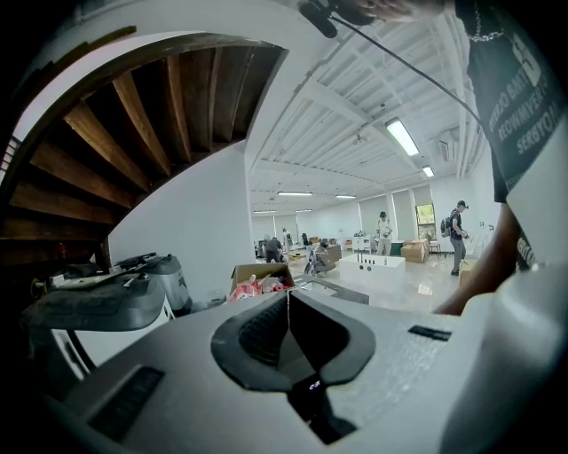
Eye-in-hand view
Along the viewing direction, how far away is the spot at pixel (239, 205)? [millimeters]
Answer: around 1660 mm
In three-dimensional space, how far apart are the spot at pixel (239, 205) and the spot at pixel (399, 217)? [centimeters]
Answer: around 579.8 cm
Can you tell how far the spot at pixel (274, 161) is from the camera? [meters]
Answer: around 2.614 m
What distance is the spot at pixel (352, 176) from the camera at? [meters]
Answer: around 3.548 m
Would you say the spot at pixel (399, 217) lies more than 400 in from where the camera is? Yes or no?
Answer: no
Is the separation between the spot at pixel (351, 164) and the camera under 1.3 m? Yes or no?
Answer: no
